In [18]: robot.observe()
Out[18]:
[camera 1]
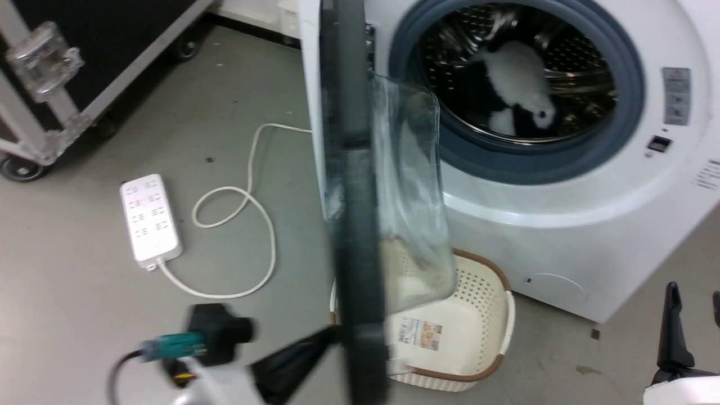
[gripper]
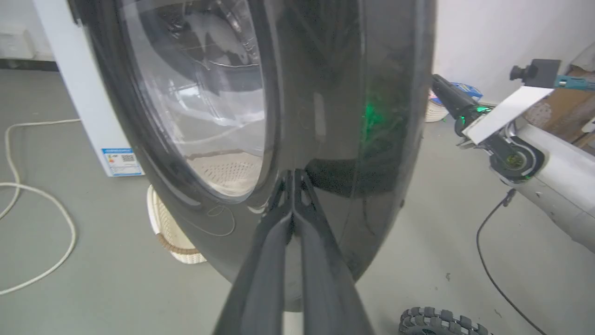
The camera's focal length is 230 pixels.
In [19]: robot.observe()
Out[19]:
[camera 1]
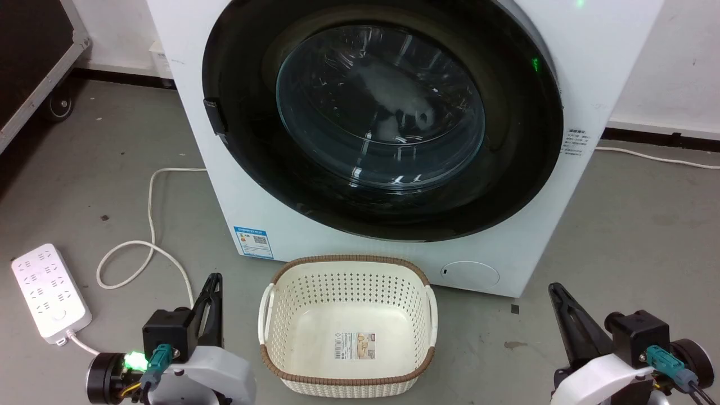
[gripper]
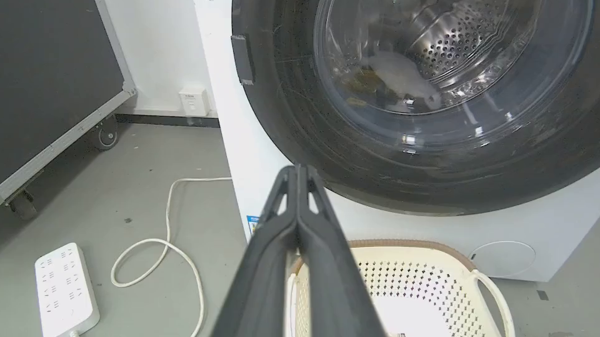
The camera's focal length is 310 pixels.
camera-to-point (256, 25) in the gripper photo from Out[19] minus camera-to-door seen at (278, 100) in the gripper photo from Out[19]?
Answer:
-5.7 centimeters.
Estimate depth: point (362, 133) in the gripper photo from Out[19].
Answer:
44.7 centimeters.
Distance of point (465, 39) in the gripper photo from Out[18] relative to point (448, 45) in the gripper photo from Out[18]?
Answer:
9.3 centimeters.
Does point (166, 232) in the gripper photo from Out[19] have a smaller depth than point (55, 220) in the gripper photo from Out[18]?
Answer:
No.
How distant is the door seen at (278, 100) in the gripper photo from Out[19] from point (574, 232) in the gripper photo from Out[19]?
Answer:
53.4 centimeters.
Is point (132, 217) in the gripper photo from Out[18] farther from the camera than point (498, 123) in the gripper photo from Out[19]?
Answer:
Yes.
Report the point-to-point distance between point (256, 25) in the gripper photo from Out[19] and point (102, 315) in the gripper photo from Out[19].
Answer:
65.1 centimeters.
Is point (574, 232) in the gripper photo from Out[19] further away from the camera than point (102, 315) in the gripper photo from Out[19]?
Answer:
No.
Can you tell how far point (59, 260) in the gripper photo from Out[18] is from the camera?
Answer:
46.0 centimeters.
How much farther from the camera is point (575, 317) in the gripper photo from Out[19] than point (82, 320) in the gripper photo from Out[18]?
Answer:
14.5 centimeters.
